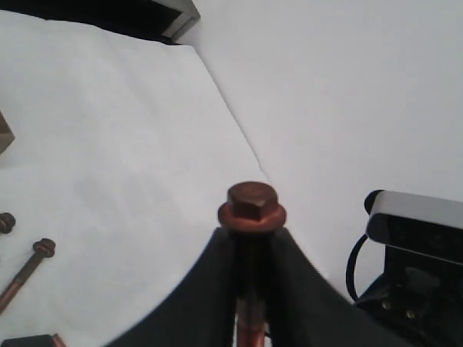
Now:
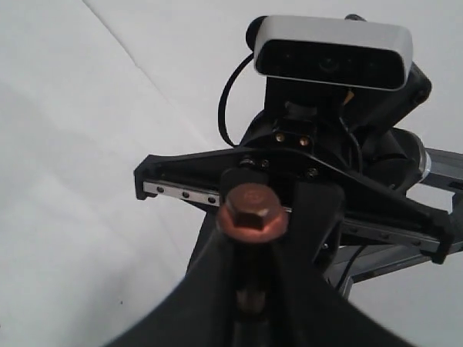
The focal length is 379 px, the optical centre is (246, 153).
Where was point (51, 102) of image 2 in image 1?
[188, 193]
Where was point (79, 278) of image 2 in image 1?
out of view
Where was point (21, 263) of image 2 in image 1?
hidden
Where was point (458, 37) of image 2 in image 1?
out of view
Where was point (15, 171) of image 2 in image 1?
[149, 248]
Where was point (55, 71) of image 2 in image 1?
[197, 166]
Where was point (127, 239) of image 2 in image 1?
hidden
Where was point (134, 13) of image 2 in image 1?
[269, 125]
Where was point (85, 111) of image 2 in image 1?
[213, 204]
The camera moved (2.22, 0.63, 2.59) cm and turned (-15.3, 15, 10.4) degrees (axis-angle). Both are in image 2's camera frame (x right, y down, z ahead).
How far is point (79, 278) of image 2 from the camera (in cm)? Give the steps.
Same point in image 1: out of view, so can't triangulate
Estimated depth ≈ 39.4 cm
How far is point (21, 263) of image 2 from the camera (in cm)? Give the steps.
Same point in image 1: hidden, so can't triangulate
Estimated depth ≈ 35.4 cm
